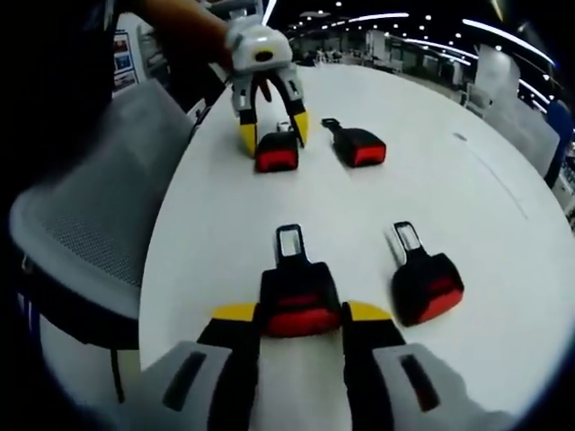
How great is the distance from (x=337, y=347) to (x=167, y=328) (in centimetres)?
13.4

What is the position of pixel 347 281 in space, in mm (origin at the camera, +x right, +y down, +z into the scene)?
(40, 46, 133)

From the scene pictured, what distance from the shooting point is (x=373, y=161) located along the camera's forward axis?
206 mm

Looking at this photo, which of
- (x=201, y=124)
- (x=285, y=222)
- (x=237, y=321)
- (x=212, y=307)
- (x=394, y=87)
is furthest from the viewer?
(x=394, y=87)

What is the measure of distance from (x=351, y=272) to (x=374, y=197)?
0.089m

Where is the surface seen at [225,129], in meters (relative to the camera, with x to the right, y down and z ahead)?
(-0.136, -0.180, 0.329)

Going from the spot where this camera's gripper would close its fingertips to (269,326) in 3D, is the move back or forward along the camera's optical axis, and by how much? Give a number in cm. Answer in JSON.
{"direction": "back", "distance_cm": 2.3}

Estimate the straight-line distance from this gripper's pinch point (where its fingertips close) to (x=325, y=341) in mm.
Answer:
32

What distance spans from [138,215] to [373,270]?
27.8 cm

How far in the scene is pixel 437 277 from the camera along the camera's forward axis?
0.093 m

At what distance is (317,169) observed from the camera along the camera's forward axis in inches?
8.60

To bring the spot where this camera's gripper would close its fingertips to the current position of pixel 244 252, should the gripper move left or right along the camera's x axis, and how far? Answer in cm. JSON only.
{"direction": "left", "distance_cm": 4.5}

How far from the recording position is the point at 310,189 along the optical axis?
0.648ft

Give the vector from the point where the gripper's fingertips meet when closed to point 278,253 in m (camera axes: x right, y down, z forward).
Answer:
(-0.015, -0.036, 0.022)

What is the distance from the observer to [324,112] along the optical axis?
0.342 m

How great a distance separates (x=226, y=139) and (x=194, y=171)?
0.091m

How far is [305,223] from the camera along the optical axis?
17.0cm

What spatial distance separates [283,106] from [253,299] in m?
0.416

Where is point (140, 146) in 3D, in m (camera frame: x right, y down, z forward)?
(-0.244, -0.118, 0.212)

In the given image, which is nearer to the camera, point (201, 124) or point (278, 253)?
point (278, 253)

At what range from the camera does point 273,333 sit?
0.103 m

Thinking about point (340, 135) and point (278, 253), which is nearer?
point (278, 253)

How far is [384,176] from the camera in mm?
204

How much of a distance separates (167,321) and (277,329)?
0.325 feet

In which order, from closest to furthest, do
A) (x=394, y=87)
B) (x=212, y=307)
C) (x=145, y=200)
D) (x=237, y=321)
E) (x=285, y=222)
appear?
(x=237, y=321)
(x=212, y=307)
(x=285, y=222)
(x=145, y=200)
(x=394, y=87)

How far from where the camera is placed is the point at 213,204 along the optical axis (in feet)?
0.645

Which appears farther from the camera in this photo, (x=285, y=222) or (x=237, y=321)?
(x=285, y=222)
